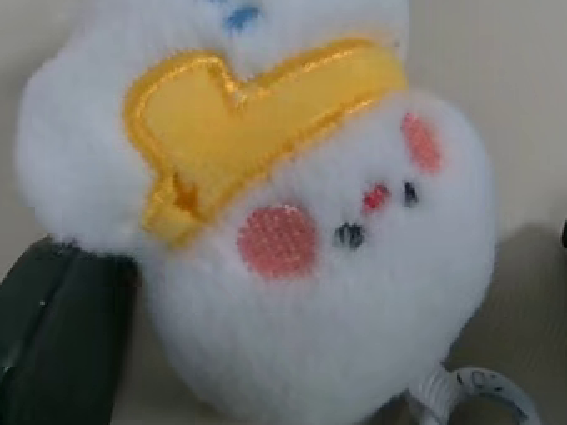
Check whether the distance from the camera to the plush charm at 270,182 exceeds 12 centimetres. Format: JSON
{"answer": false}

In this picture, how far from the camera is point 429,394 in cm? Format: JSON
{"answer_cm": 8.9}

distance point 117,210 and the plush charm at 270,182
Answer in cm. Format: JSON
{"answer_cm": 1.9}

How far from the camera would you say point 227,147 is in cm? Format: JSON
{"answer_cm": 7.8}

Distance of point 302,165 from the lens in cm? Format: JSON
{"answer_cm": 7.7}

Roughly how far is point 227,147 from point 319,200 in the actual scene in cm? Format: JSON
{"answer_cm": 1.2}

